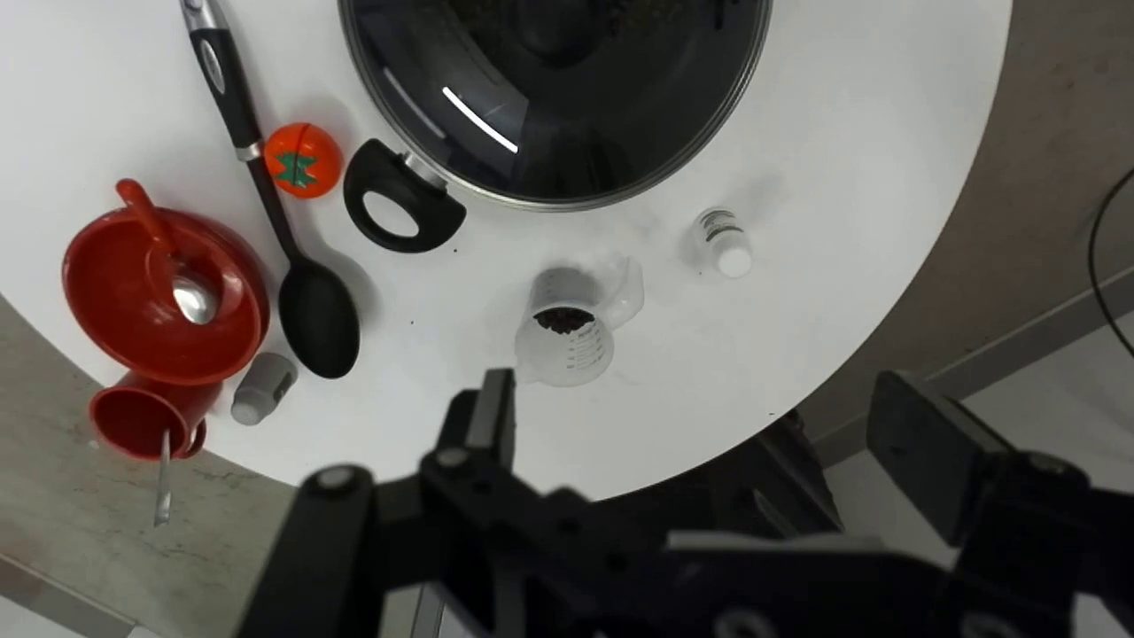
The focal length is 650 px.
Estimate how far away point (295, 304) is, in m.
0.587
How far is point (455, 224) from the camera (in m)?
0.448
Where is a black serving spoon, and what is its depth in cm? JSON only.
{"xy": [316, 304], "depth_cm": 59.0}
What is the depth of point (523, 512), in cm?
9.6
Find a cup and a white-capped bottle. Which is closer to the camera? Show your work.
Cup: at (143, 406), depth: about 61.0 cm
White-capped bottle: at (722, 237), depth: about 51.8 cm
Compare the depths: 51.8 < 61.0
Closer: white-capped bottle
